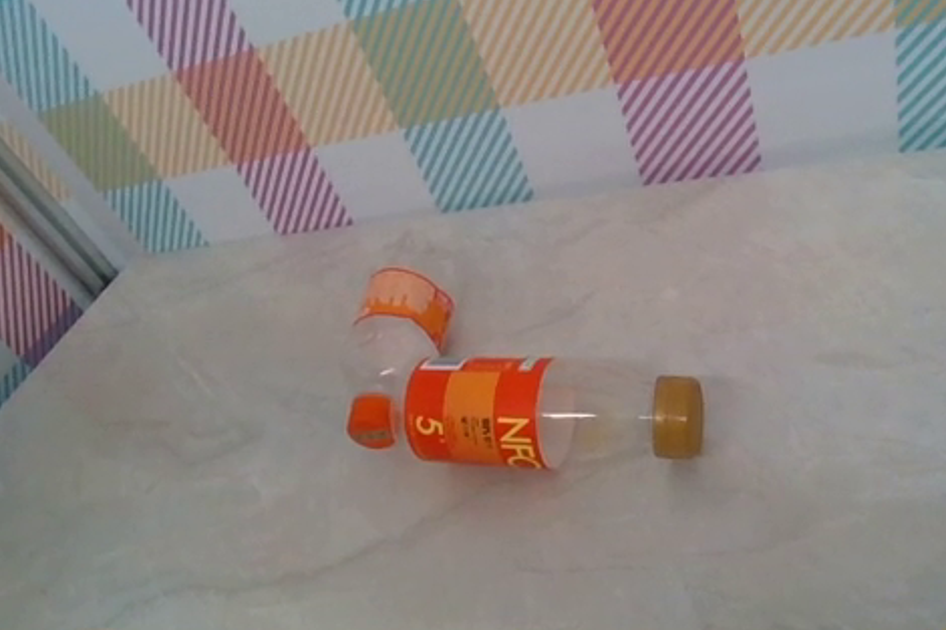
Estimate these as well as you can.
**The small bottle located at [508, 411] or the brown cap located at [677, 395], which is larger in reality?**
small bottle

**Going by the photo, to move the small bottle to where the brown cap located at [677, 395] is, would you go right or left?**
right

